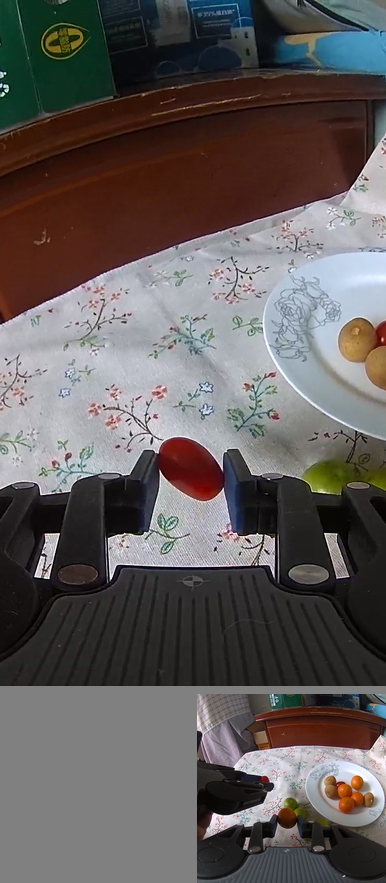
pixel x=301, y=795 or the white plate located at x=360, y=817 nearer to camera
the white plate located at x=360, y=817

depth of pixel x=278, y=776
30.9 cm

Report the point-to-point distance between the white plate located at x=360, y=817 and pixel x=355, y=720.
30.6 cm

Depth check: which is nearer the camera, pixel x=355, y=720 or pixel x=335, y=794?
pixel x=335, y=794

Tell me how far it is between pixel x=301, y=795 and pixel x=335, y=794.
7.7 cm

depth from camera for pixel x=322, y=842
6.3 cm

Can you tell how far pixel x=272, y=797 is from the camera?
25.8 cm

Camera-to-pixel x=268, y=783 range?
19.9 cm

